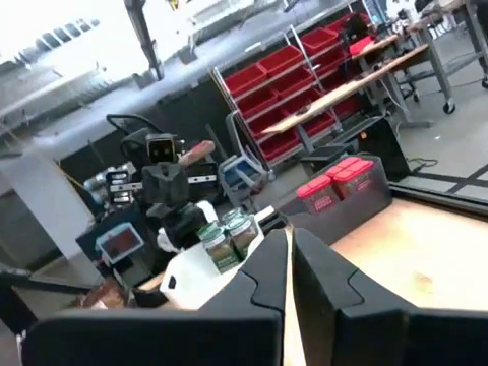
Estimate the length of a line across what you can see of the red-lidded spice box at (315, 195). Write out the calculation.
Physical span ≈ 5.8 cm
Endpoints: (304, 202), (332, 186)
Span in the image = √((332 - 304)² + (202 - 186)²) = 32 px
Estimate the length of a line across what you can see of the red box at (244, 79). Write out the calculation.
Physical span ≈ 48.0 cm
Endpoints: (229, 89), (263, 69)
Span in the image = √((263 - 229)² + (89 - 69)²) = 39 px
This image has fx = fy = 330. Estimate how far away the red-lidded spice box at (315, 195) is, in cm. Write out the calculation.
Depth = focal length × physical span / span in the image = 330 × 5.8 / 32 = 59.8 cm
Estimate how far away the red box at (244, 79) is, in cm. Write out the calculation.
Depth = focal length × physical span / span in the image = 330 × 48.0 / 39 = 406.2 cm
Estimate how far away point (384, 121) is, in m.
2.754
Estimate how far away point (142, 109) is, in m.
4.502
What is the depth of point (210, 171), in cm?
58.3
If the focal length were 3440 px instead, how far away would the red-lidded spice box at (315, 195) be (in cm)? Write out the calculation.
Depth = focal length × physical span / span in the image = 3440 × 5.8 / 32 = 623.5 cm
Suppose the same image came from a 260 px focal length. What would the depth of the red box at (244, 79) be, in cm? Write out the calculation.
Depth = focal length × physical span / span in the image = 260 × 48.0 / 39 = 320.0 cm
